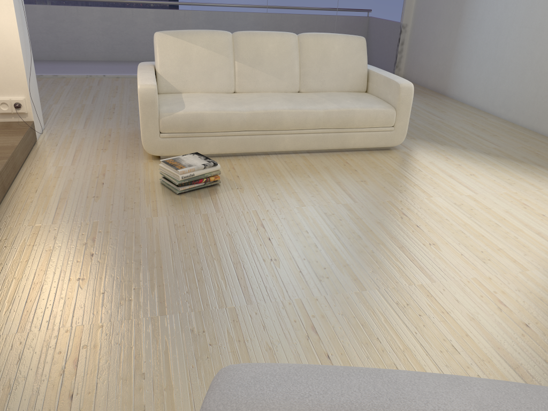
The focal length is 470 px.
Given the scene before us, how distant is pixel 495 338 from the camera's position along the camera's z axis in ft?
6.31

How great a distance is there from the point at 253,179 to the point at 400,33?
4.73 metres

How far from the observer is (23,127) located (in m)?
3.57

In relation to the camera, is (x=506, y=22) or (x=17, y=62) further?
(x=506, y=22)

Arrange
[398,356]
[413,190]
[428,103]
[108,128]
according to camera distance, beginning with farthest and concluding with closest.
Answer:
1. [428,103]
2. [108,128]
3. [413,190]
4. [398,356]

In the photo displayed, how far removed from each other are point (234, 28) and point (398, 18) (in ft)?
7.89

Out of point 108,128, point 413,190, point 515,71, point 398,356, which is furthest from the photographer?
point 515,71

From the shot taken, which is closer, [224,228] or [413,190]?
[224,228]

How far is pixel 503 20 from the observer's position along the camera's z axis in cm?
511

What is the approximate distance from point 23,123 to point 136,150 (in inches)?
34.6

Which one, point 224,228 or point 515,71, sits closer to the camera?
point 224,228

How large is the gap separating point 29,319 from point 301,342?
1081 mm

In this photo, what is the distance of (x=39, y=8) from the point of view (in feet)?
21.6

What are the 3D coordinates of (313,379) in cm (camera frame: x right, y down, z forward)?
(5, 21, 57)

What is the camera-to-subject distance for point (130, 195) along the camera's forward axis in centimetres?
298

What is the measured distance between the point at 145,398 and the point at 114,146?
2.61 metres

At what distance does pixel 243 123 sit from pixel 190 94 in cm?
58

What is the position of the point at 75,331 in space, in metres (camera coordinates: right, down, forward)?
(-0.77, 0.49, 1.84)

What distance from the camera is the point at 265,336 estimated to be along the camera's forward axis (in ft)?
6.13

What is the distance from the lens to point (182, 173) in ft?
9.72

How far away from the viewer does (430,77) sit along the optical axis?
648cm

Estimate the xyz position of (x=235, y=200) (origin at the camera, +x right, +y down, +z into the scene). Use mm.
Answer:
(-240, -29, 2976)

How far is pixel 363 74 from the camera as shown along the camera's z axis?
4272mm
